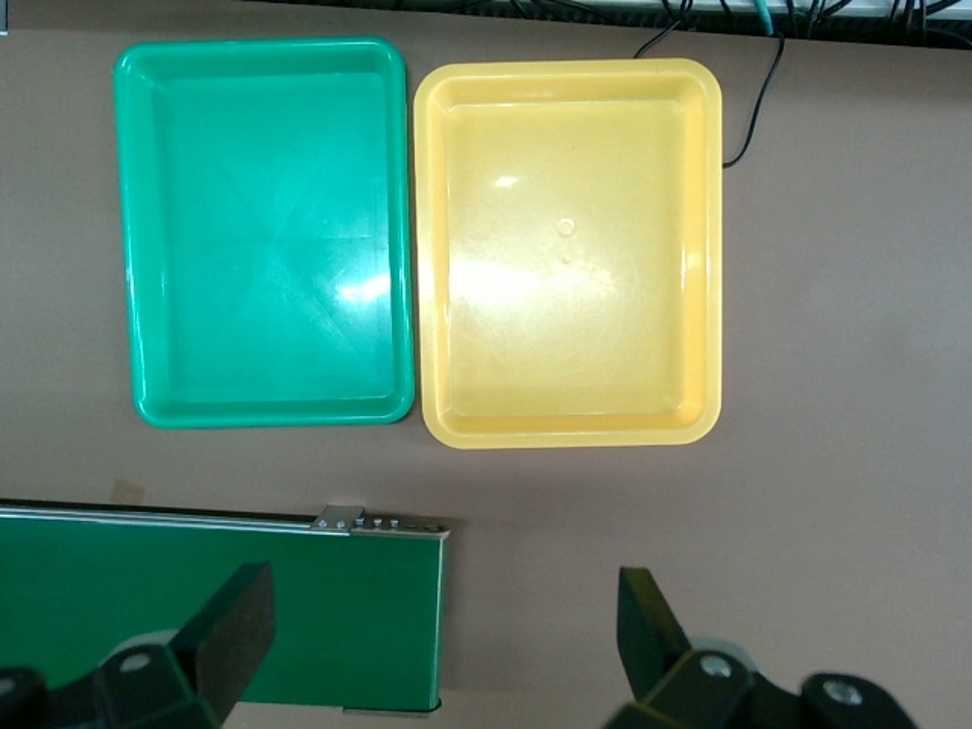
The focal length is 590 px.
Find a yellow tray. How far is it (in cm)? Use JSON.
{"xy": [568, 178], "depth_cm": 53.3}
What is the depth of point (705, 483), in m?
0.55
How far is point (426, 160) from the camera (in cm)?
50.5
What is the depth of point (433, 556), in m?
0.49
